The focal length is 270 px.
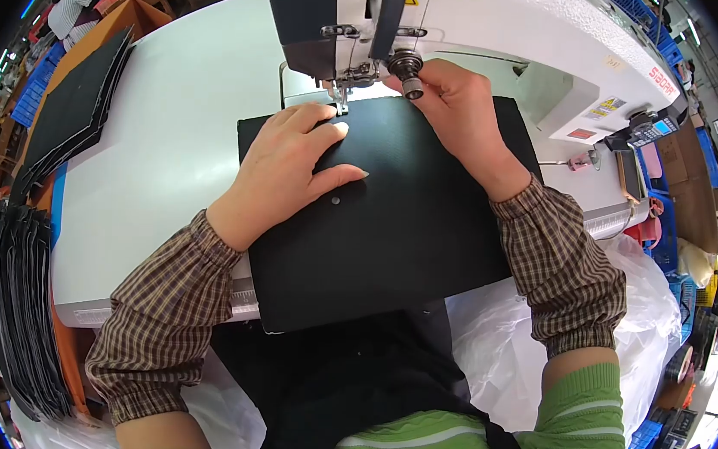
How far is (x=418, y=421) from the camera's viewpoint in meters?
0.21

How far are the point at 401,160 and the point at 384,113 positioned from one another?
0.06 metres

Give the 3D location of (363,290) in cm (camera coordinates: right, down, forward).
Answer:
(0.4, 6.6, 25.9)

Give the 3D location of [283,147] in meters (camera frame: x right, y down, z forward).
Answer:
(-0.060, -0.062, 0.200)

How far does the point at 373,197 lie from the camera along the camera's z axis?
266mm

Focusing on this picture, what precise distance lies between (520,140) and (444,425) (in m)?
0.35

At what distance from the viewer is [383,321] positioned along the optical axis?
40.8cm

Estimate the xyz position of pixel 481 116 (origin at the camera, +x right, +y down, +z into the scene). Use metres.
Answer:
(0.096, -0.087, 0.181)

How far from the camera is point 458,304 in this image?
58.0cm

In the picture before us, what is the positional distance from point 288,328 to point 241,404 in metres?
0.60

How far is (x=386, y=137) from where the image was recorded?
0.28 m

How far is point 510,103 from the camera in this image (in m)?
0.29

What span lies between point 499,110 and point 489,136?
6.34 inches

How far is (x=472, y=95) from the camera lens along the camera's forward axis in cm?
17.4

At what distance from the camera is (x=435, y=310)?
1.404 ft

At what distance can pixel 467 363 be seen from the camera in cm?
46.0
